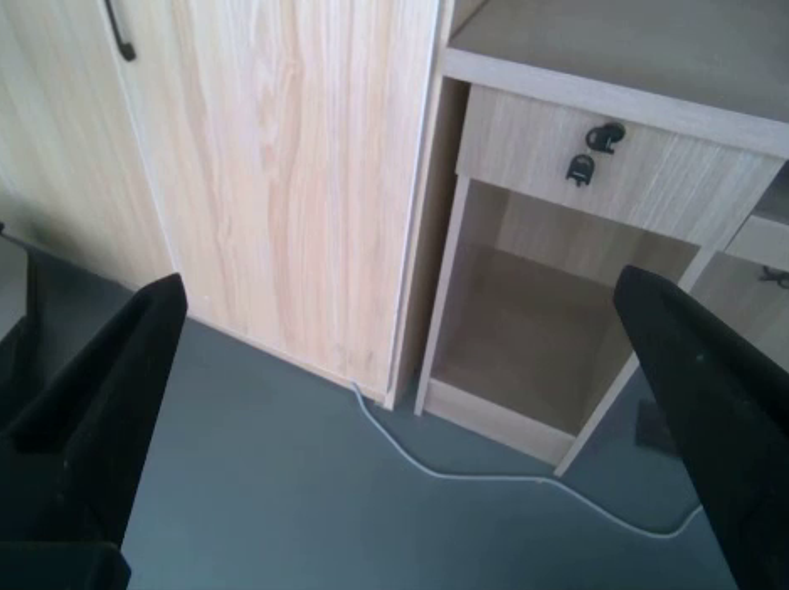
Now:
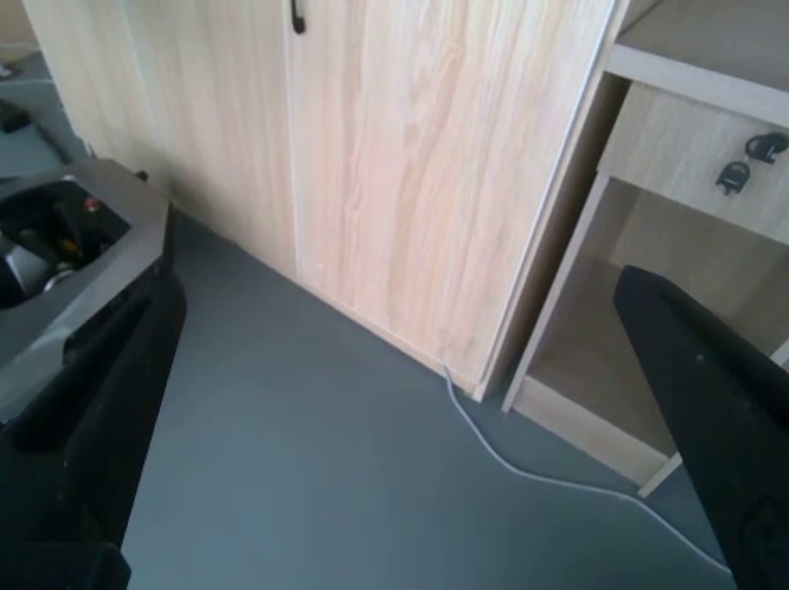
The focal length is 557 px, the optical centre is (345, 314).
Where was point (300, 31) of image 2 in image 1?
[130, 58]
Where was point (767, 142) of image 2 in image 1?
[605, 133]
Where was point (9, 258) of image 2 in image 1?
out of view
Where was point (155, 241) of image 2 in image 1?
[18, 298]
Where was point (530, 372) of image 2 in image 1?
[434, 375]
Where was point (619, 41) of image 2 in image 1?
[452, 44]
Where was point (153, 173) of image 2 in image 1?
[11, 221]
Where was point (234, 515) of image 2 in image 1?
[148, 582]
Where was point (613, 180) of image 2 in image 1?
[473, 182]
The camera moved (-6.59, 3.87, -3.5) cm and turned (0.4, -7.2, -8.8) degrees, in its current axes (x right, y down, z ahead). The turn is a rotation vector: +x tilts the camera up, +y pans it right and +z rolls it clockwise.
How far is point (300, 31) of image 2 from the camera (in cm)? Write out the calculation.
In image 1: (130, 58)
Lens distortion: small
With the camera's turn undone = (130, 58) rotated by (-0.4, 7.2, 8.8) degrees = (246, 48)
Parallax in x = 246 − 300 = -54 px
Pixels from centre = 246 − 345 = -99 px
Depth = (focal length × move right − pixels from centre × move ahead) ÷ parallax = (557 × (-6.59) − (-99) × (-3.5)) ÷ (-54) = (-3670.63 − 346.5) ÷ (-54) = -4017.13 ÷ (-54) = 74.4 cm
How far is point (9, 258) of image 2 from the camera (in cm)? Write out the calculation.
In image 1: out of view, so can't triangulate
Estimated depth ≈ 88.3 cm
